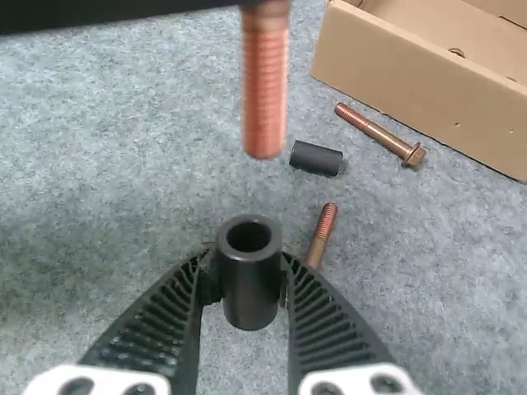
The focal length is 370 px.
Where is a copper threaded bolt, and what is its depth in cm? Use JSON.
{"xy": [412, 155], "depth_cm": 26.3}
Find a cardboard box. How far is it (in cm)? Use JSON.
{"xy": [381, 51], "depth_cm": 25.3}
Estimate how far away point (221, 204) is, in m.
0.25
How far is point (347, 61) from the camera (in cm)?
27.4
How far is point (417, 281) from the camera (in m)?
0.24
